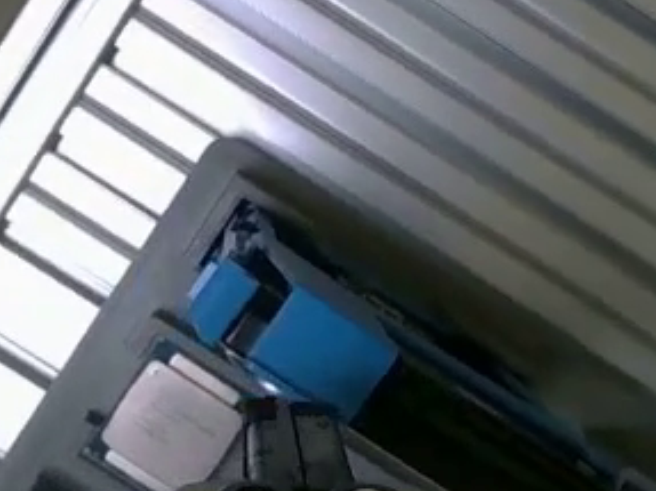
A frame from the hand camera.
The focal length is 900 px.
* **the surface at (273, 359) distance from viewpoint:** 0.19 meters
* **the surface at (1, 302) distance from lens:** 0.34 meters
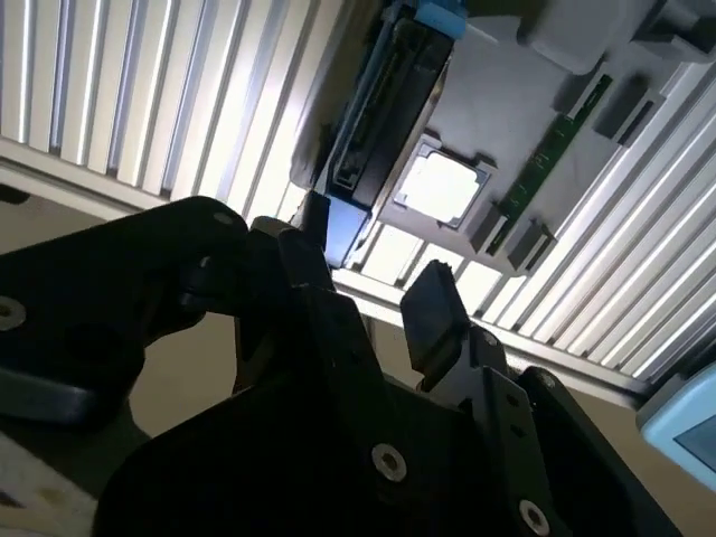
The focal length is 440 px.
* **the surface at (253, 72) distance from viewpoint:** 0.29 meters
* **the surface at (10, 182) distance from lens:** 0.33 meters
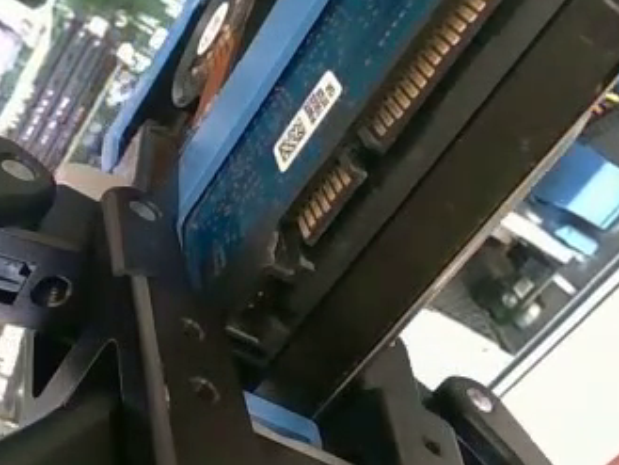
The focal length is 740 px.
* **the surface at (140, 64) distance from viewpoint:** 0.43 meters
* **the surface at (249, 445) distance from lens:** 0.08 meters
